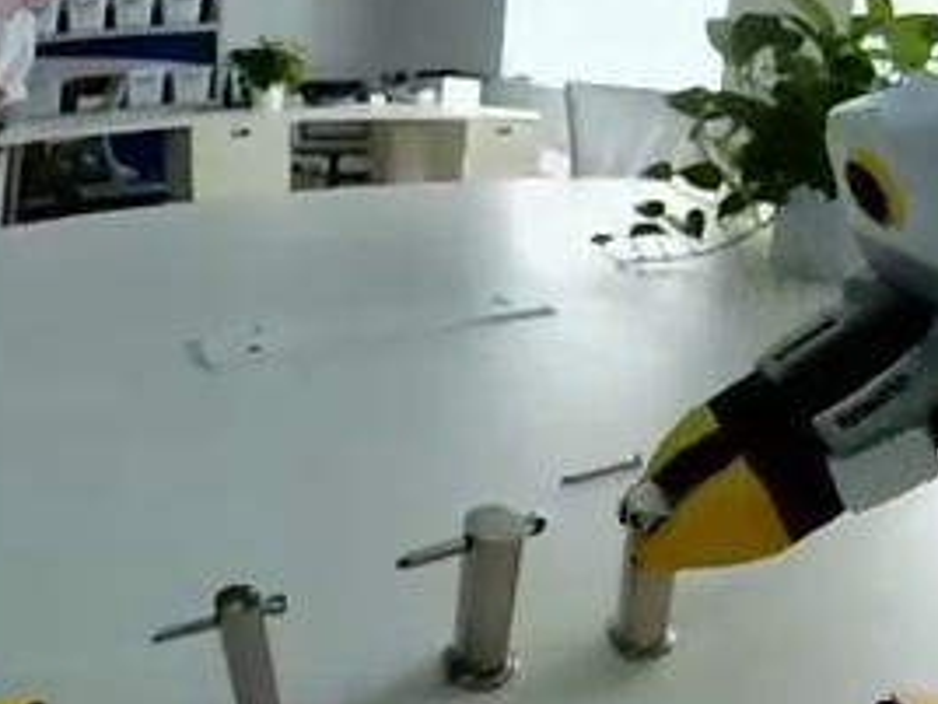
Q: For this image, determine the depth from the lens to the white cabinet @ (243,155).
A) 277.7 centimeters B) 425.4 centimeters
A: A
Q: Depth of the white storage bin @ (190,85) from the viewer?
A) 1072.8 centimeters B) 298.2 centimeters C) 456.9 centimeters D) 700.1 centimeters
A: C
